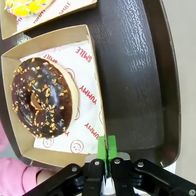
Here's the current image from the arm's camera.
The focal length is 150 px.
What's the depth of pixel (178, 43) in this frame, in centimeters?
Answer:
32.4 cm.
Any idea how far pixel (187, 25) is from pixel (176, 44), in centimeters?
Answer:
6.7 cm.
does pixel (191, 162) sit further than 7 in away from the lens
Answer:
Yes.
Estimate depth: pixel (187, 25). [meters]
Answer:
0.304 m.
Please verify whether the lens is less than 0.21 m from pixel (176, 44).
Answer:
No.
